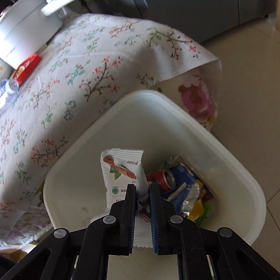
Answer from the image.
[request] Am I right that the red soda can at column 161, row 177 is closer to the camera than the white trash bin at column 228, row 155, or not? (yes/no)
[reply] No.
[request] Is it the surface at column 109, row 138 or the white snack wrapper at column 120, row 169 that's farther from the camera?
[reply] surface at column 109, row 138
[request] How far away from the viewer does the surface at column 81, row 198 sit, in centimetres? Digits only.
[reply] 23.7
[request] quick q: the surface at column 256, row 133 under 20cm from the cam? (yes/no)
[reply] No.
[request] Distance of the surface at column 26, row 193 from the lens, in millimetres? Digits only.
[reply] 184
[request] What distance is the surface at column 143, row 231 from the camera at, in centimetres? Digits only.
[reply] 10.7
